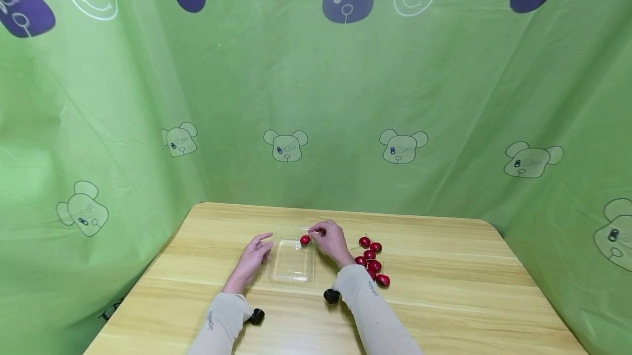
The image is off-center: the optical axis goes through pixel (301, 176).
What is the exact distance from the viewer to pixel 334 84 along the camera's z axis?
0.561m

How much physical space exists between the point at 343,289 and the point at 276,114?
0.481 meters

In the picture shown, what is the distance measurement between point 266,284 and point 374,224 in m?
0.373

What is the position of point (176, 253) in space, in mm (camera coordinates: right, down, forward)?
(-357, 246, 684)

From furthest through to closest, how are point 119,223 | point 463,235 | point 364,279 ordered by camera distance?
point 463,235, point 119,223, point 364,279

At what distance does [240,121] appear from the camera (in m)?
0.641

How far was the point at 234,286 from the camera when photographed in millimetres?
533

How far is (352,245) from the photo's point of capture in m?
0.706

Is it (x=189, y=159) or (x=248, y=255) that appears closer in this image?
(x=248, y=255)

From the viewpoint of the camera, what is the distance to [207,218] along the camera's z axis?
80.8 centimetres

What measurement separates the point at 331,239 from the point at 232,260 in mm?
295

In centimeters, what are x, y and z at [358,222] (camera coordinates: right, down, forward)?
(18.0, 16.1, 74.8)

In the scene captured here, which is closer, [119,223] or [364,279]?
[364,279]

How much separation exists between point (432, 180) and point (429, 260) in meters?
0.252

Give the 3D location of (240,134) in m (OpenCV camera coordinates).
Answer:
(-0.169, -0.130, 0.669)

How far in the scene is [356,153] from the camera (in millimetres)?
681

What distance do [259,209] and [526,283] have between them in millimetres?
773

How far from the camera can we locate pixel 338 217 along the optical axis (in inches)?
30.37

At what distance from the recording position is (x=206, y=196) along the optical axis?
854mm

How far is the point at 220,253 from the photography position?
0.692 m

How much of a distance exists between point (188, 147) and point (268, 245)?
1.314 ft

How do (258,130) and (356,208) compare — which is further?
(356,208)

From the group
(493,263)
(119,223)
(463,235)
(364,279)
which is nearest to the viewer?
(364,279)
